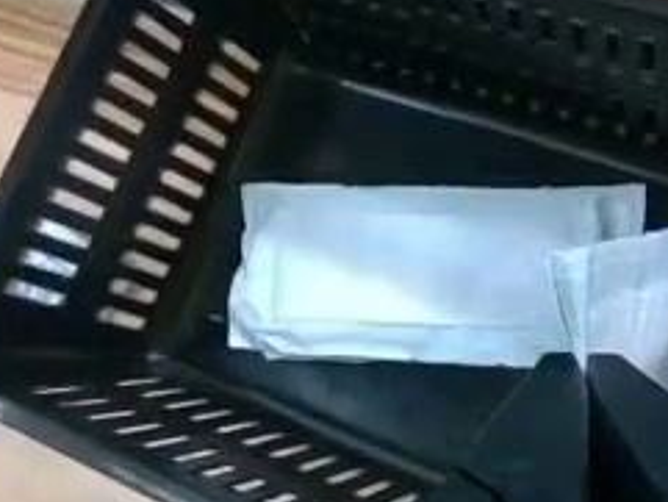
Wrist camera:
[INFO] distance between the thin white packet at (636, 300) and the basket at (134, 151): 4.4 in
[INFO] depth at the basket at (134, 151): 8.1 in
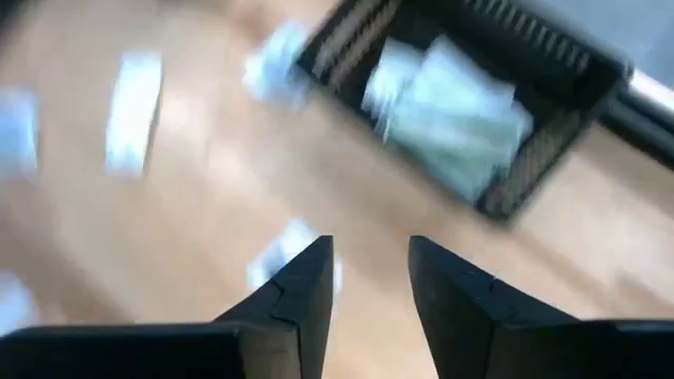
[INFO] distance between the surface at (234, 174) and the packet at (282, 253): 2.7 in
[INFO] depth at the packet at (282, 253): 9.4 in
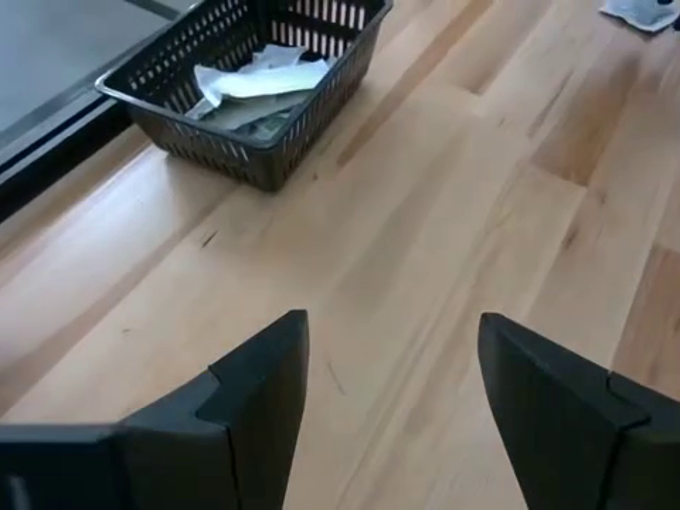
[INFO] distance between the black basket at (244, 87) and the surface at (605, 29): 12.1 in
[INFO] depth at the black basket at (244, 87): 11.0 in
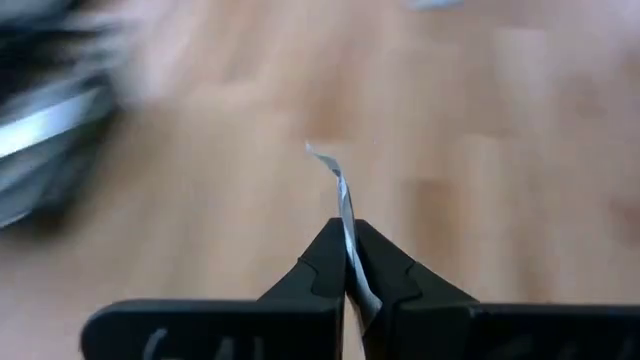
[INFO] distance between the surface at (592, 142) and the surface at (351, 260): 9.9 in
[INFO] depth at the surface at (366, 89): 10.4 in
